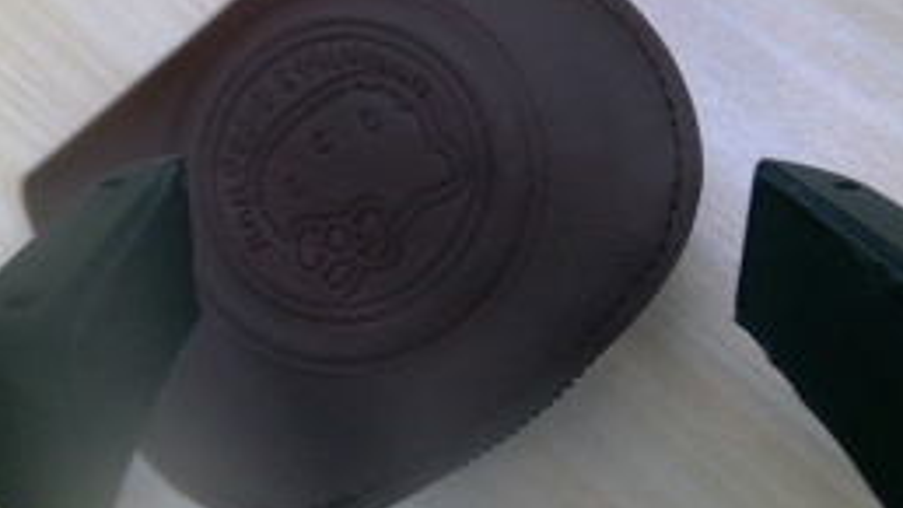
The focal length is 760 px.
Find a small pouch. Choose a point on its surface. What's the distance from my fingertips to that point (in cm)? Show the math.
Where the fingertips would meet: at (458, 198), depth ~ 11.2 cm
Small pouch: at (421, 110), depth ~ 12.2 cm
Ahead = object depth - fingertip depth = 12.2 - 11.2 = 1.0 cm
Right of the fingertips ~ -0.5 cm
Down from the fingertips ~ -1.3 cm
Straight-line distance = sqrt(ahead**2 + right**2 + down**2) = sqrt(1.0**2 + (-0.5)**2 + (-1.3)**2) = 1.7 cm
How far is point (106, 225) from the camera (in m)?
0.080
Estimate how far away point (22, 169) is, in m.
0.168
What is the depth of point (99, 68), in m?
0.166
